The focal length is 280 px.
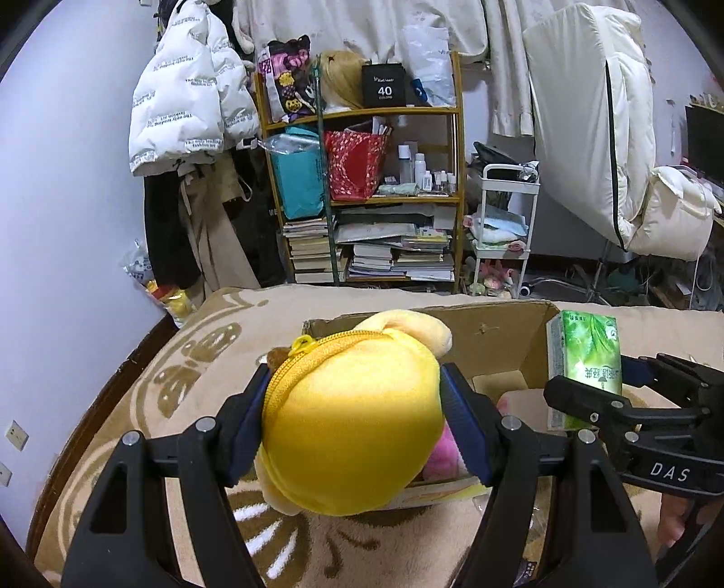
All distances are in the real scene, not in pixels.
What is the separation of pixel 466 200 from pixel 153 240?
1.167 m

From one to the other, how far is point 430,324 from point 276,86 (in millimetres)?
972

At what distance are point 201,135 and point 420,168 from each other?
2.488ft

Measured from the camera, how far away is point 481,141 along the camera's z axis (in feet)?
3.196

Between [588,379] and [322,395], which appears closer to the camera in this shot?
[322,395]

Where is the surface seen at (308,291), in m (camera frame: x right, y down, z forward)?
(-0.090, -0.007, 0.508)

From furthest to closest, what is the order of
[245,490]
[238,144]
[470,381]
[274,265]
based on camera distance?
[274,265], [238,144], [470,381], [245,490]

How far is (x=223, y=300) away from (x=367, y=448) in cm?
52.0

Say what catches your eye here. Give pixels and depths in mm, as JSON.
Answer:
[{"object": "white cart", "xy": [502, 225], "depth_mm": 825}, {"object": "pink plush", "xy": [441, 461], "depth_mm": 180}, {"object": "open cardboard box", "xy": [506, 334], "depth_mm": 257}, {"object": "cluttered bookshelf", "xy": [388, 194], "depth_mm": 956}, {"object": "yellow plush pouch", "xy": [348, 420], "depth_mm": 89}]

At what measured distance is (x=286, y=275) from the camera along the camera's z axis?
3.862 feet

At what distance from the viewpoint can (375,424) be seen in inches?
3.54

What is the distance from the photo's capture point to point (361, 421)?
90 millimetres

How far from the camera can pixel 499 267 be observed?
112.2 cm

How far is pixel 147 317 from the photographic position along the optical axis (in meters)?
0.952

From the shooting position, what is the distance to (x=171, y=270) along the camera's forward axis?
0.862 metres

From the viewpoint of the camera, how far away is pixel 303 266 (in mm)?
1104

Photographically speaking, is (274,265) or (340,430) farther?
(274,265)

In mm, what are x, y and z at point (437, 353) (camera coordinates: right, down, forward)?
(35, 25, 118)
